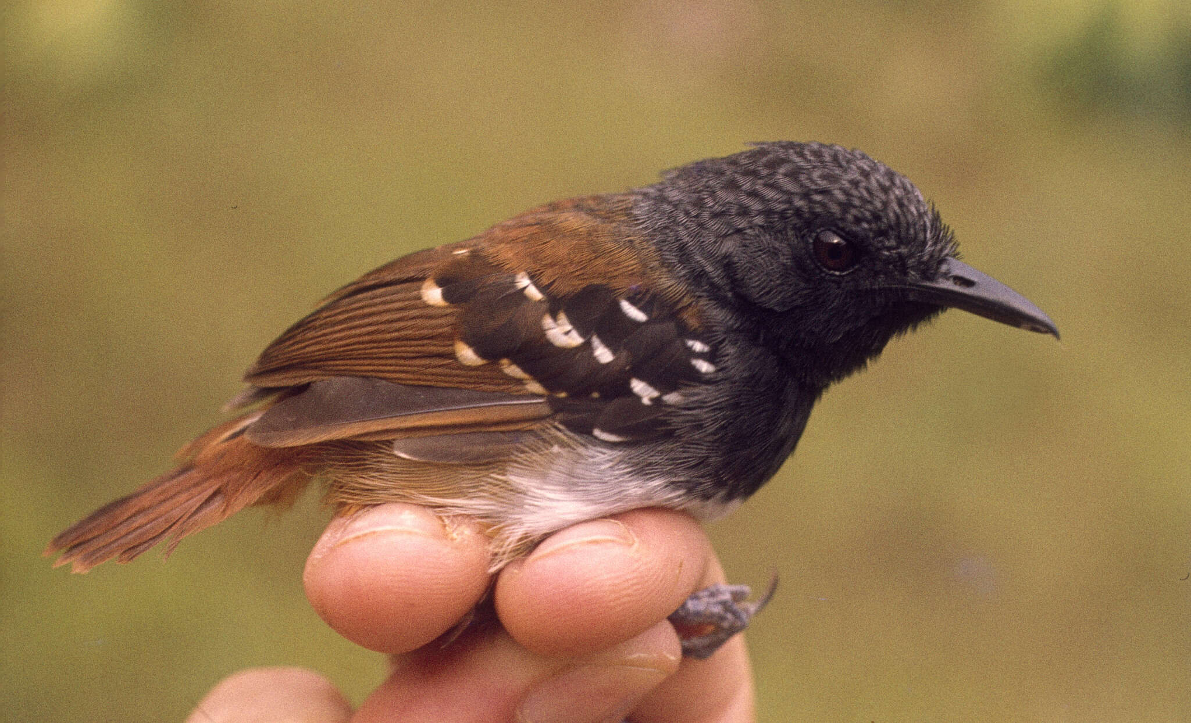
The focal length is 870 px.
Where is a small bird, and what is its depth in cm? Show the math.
Location: (582, 364)
Opposite edges: (46, 549), (954, 249)
Size in the image = √((954 − 46)² + (549 − 249)²) = 956 px
Actual size ≈ 12.0 cm
Distance from the camera = focal length × actual size / size in the image = 870 × 12.0 / 956 = 10.9 cm
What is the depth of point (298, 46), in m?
0.153
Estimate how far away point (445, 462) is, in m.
0.106
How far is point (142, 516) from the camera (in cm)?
11.9
